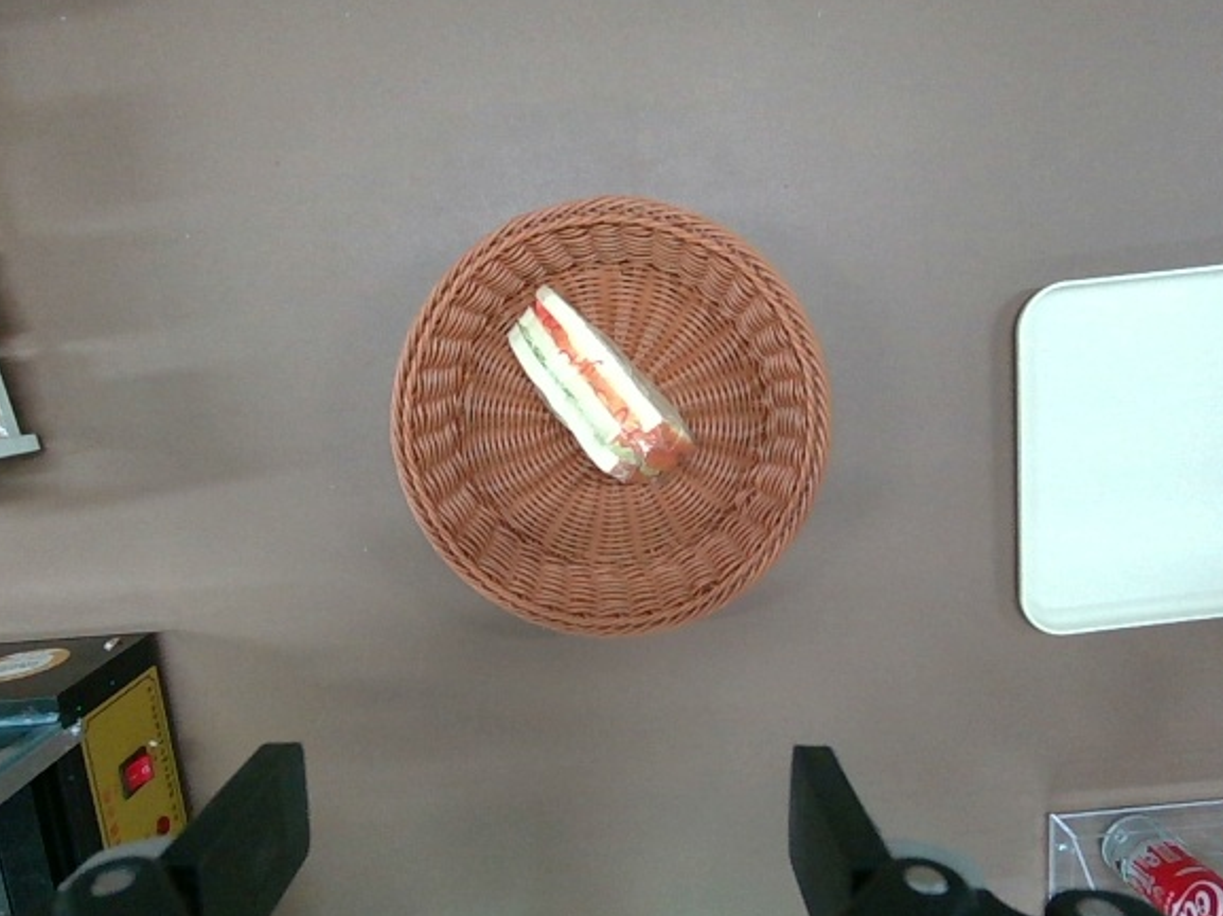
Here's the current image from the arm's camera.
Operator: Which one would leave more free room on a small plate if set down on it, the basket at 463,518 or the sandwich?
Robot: The sandwich
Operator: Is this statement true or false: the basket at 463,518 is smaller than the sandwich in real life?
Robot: False
